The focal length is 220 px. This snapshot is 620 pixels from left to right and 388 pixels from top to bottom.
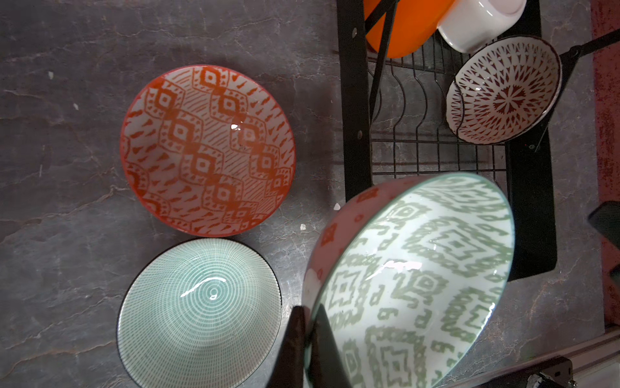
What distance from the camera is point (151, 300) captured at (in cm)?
17.2

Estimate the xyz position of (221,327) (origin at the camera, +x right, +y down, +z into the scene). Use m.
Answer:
(-0.081, 0.118, 0.205)

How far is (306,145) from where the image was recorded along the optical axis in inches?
10.10

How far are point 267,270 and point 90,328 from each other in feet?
0.530

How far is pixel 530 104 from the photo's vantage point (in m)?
0.260

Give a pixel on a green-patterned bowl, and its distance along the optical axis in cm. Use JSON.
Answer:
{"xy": [419, 279], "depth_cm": 14.0}

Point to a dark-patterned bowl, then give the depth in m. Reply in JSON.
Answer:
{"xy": [506, 94], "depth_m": 0.284}

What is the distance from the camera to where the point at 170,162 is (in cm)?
17.9

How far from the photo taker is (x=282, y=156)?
19.0 cm

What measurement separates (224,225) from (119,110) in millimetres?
150

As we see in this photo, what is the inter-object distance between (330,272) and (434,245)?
0.087 m

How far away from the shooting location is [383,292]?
0.476ft

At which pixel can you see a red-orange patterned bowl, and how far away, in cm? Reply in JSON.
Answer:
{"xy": [207, 151], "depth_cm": 19.9}

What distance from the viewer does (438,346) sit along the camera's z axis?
0.429 ft

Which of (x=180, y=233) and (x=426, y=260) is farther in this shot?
(x=180, y=233)

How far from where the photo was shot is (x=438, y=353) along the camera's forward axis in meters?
0.129

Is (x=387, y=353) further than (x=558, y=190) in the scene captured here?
No

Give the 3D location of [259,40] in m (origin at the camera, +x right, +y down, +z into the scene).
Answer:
(-0.053, -0.159, 0.244)

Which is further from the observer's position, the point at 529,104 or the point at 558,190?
the point at 558,190

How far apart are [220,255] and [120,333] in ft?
0.262
